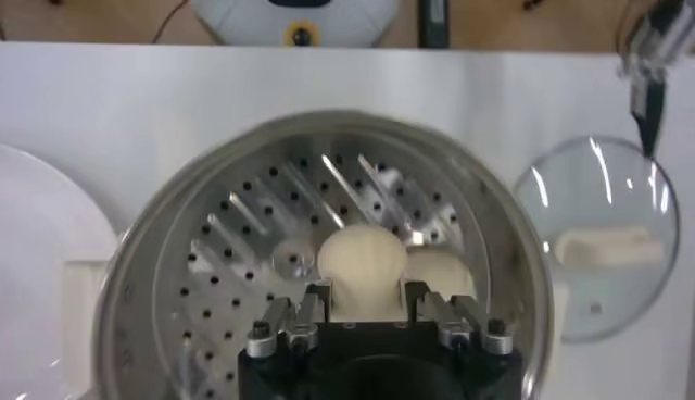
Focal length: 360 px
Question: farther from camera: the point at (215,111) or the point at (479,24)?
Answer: the point at (479,24)

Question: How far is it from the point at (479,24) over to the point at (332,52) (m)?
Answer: approx. 1.000 meters

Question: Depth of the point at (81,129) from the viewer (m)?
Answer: approx. 0.384 meters

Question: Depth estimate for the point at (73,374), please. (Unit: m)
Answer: approx. 0.227 meters

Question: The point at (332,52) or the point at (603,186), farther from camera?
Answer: the point at (603,186)

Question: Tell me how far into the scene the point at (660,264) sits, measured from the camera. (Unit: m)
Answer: approx. 0.522 meters

